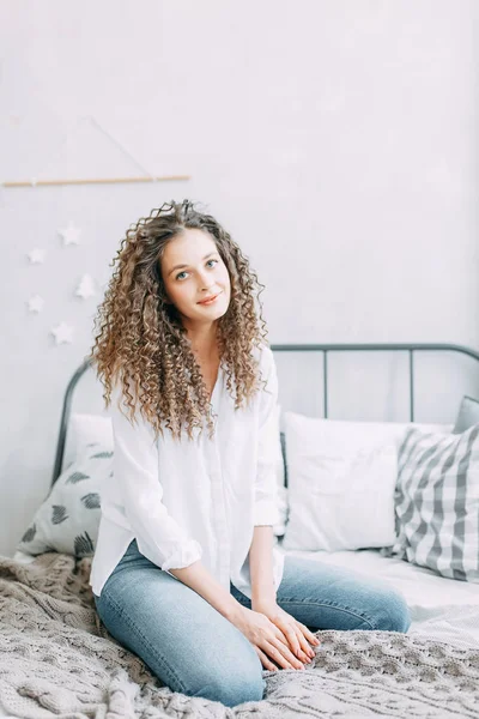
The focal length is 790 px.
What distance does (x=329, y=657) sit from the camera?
1392 millimetres

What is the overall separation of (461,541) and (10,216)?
1749 mm

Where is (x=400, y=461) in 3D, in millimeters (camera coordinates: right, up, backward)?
(438, -278, -2148)

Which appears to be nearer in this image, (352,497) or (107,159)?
(352,497)

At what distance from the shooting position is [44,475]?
265 centimetres

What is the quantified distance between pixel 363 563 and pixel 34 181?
63.0 inches

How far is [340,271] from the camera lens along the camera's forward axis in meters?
2.47

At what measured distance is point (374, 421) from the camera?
246 centimetres

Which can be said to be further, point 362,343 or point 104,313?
point 362,343

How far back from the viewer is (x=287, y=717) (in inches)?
46.1

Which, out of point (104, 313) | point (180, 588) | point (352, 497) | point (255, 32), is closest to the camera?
point (180, 588)

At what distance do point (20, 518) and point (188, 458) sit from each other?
1.26 m

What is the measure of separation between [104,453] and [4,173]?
1041mm

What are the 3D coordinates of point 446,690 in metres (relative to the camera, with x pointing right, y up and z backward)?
(0.32, -0.51, -1.22)

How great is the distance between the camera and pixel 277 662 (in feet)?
4.65

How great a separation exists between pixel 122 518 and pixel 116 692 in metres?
0.44

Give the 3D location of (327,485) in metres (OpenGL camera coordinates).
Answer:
(0.24, -0.34, -2.14)

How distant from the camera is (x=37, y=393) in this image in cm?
264

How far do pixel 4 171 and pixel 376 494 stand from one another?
5.27 feet

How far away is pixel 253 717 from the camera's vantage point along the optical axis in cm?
119

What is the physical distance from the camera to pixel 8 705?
1.16m

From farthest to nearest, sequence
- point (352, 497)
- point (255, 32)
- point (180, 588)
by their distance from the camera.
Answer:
point (255, 32), point (352, 497), point (180, 588)

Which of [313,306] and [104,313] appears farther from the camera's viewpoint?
[313,306]
